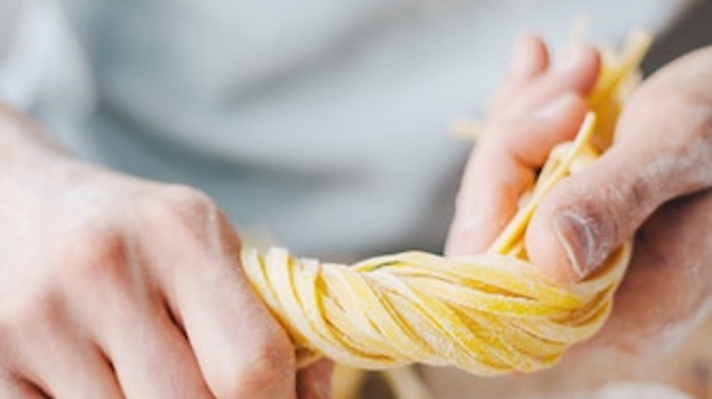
Prompt: Give me the range from the camera to the twisted pasta bundle at pixel [456, 287]. I need it in inches. Round it. Say it as you would aloud.
Response: Twenty-four inches

Prompt: 0.8 inches of clearance, enough for the twisted pasta bundle at pixel [456, 287]? True or false?
Response: False

